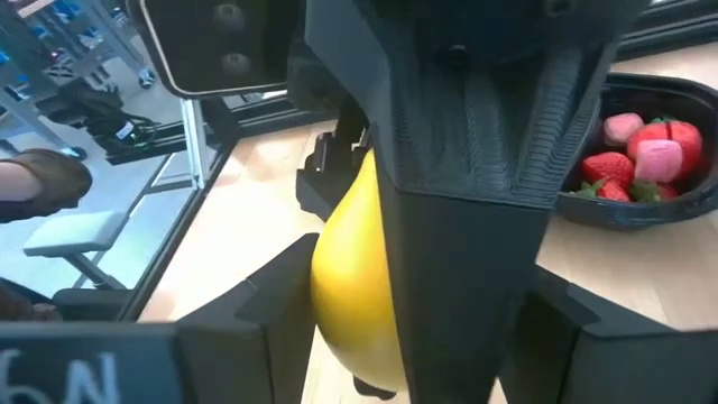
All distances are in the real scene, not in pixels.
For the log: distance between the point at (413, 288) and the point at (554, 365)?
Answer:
About 3.2 centimetres.
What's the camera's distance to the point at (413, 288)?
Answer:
About 5.7 centimetres.
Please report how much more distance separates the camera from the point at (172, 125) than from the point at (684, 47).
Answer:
About 24.4 centimetres.
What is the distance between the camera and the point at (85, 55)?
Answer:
About 303.1 centimetres.
